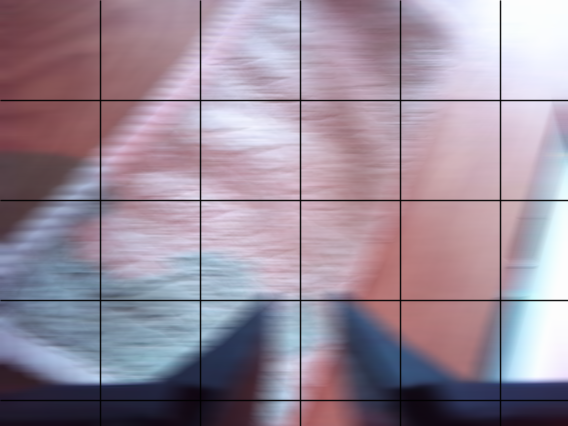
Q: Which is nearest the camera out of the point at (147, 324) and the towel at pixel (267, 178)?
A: the point at (147, 324)
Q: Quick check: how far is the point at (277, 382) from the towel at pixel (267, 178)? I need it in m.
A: 0.103 meters
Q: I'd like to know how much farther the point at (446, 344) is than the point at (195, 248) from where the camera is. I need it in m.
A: 0.048 meters
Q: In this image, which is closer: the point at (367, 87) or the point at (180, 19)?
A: the point at (180, 19)
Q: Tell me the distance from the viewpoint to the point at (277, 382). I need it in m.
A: 0.187 meters
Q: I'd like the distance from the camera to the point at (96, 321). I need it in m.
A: 0.164 meters
